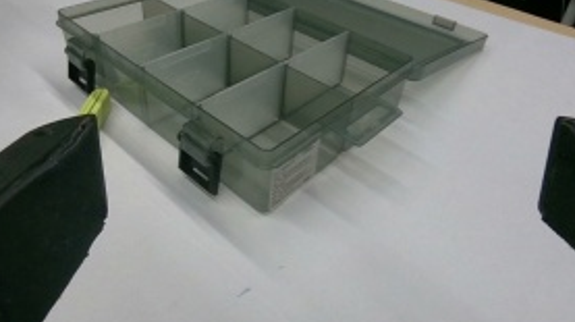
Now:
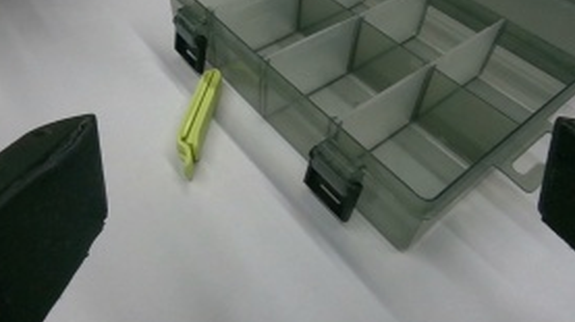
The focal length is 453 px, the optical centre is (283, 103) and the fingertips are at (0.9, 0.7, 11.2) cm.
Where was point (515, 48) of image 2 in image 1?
[361, 54]
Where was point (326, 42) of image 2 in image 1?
[200, 56]
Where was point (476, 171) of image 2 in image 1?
[310, 130]
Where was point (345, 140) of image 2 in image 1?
[206, 119]
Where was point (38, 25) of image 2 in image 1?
out of view
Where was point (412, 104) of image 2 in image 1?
[275, 101]
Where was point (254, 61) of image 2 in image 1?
[132, 70]
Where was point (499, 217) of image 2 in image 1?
[351, 182]
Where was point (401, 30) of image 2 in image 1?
[273, 49]
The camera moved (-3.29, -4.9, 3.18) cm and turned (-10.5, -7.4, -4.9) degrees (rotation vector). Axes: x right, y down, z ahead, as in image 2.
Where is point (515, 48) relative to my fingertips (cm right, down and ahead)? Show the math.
In image 1: (361, 54)
Lens distortion: small
Corrected for the turn = (361, 54) rotated by (10.5, 7.4, 4.9) degrees = (435, -26)
Shift in x = 435 - 515 = -80 px
Pixels from centre = 435 - 283 = 152 px
Depth = (focal length * move right - pixels from centre * move ahead) / shift = (453 * (-3.29) - 152 * 3.18) / (-80) = (-1490.37 - 483.36) / (-80) = -1973.73 / (-80) = 24.7 cm
Right of the camera = (x - centre x) * depth / focal length = (515 - 283) * 24.7 / 453 = 12.6 cm
Down from the camera = (y - centre y) * depth / focal length = (48 - 103) * 24.7 / 453 = -3.0 cm
From the fingertips = (right, down, depth) - fingertips = (12.6, -3.0, 24.7) - (0.9, 0.7, 11.2) = (11.7, -3.7, 13.5) cm
Between the fingers? no
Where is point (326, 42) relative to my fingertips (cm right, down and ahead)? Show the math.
In image 1: (200, 56)
Lens distortion: small
Corrected for the turn = (200, 56) rotated by (10.5, 7.4, 4.9) degrees = (266, -34)
Shift in y = -34 - 42 = -76 px
Pixels from centre = -34 - 103 = -137 px
Depth = (focal length * move down - pixels from centre * move ahead) / shift = (453 * (-4.9) - (-137) * 3.18) / (-76) = (-2219.7 - (-435.66)) / (-76) = -1784.04 / (-76) = 23.5 cm
Right of the camera = (x - centre x) * depth / focal length = (326 - 283) * 23.5 / 453 = 2.2 cm
Down from the camera = (y - centre y) * depth / focal length = (42 - 103) * 23.5 / 453 = -3.2 cm
From the fingertips = (right, down, depth) - fingertips = (2.2, -3.2, 23.5) - (0.9, 0.7, 11.2) = (1.3, -3.9, 12.3) cm
Between the fingers? no
